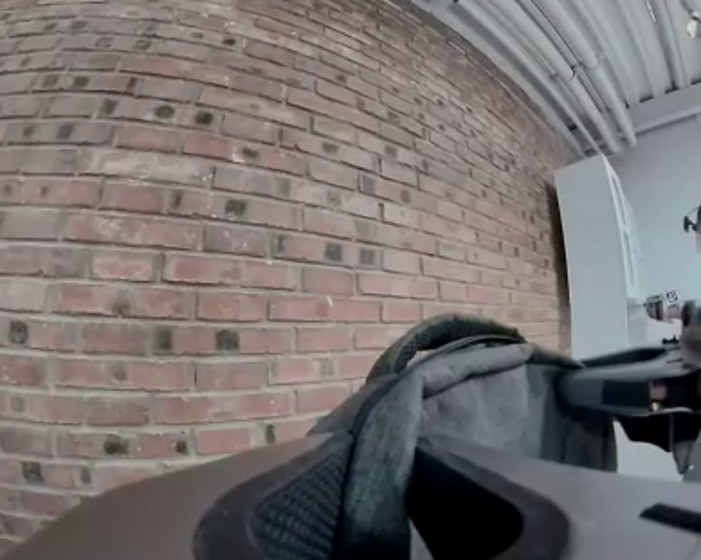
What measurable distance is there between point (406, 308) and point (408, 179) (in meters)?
0.349

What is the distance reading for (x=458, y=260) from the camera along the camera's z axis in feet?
2.469

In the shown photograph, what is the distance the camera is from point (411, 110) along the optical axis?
2.481ft

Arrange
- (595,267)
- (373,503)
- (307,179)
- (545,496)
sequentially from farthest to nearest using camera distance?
(595,267)
(307,179)
(373,503)
(545,496)

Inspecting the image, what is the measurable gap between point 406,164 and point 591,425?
2.324 feet

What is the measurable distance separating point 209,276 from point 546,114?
2.230 meters

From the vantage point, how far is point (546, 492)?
48 millimetres

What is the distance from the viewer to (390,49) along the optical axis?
2.511ft

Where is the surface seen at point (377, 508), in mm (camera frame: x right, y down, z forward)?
(8, 83, 79)

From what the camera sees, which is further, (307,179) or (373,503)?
(307,179)

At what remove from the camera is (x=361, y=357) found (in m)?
0.564

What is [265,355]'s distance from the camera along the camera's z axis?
47.6cm

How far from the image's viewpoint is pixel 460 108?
35.26 inches

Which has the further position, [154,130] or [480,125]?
[480,125]

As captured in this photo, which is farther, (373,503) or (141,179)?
(141,179)

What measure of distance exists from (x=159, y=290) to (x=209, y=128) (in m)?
0.323

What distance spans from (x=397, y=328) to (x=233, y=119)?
0.576 meters

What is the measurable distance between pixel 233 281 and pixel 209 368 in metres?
0.155

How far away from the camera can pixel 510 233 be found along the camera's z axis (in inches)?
36.55

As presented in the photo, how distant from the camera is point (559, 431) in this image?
0.146 metres

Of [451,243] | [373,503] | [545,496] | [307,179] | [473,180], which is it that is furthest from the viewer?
[473,180]

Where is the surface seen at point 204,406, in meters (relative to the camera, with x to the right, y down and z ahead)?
(-0.253, 0.211, 0.412)

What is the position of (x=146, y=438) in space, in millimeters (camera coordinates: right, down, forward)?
(-345, 255, 357)
